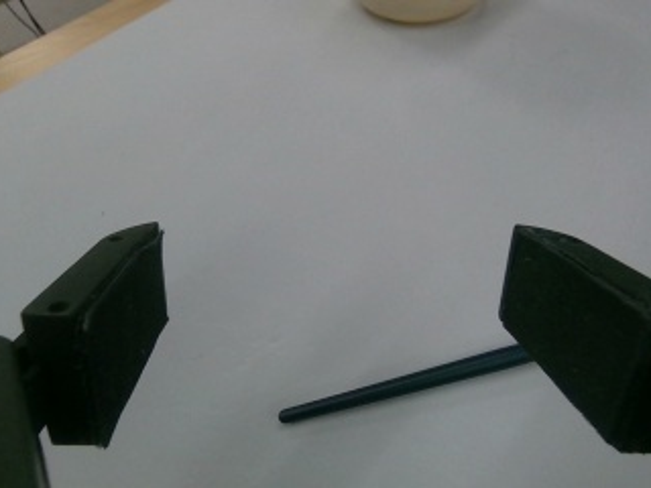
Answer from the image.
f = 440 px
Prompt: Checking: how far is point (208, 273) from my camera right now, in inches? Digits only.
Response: 8.5

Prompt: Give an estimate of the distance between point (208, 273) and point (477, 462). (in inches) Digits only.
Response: 5.5

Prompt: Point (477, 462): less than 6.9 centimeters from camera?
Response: No

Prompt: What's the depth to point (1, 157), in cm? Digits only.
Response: 27.2

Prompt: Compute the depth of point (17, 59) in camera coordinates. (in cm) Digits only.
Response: 37.4

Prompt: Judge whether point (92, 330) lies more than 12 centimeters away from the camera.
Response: No

